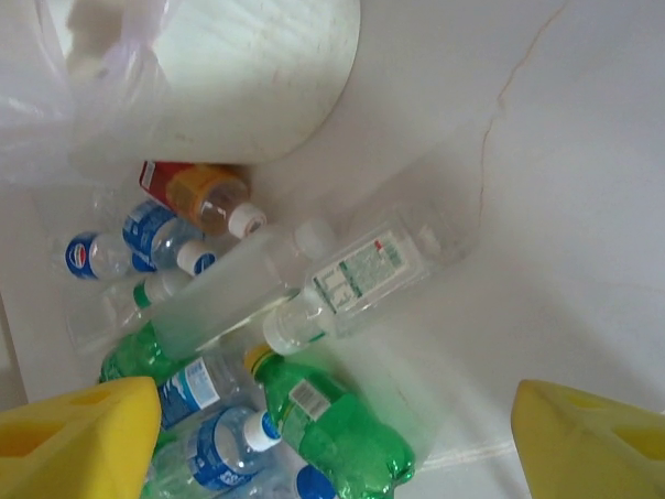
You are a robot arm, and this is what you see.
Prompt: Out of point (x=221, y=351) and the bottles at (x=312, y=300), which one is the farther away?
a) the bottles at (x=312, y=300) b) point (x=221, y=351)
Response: b

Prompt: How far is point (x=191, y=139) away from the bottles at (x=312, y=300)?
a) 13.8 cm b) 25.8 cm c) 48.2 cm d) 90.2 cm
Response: a

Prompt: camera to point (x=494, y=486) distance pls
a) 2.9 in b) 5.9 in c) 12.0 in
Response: c

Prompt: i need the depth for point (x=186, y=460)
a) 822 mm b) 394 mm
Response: b

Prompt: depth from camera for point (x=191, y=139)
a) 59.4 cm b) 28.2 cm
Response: b

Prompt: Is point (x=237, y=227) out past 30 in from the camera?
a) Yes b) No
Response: b

